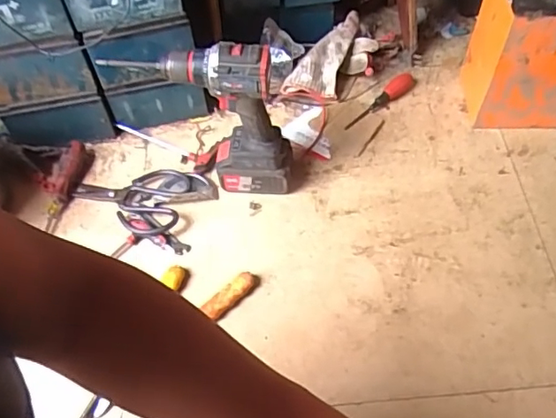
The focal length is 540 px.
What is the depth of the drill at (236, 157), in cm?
75.3
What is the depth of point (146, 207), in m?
0.817
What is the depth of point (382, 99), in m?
0.931
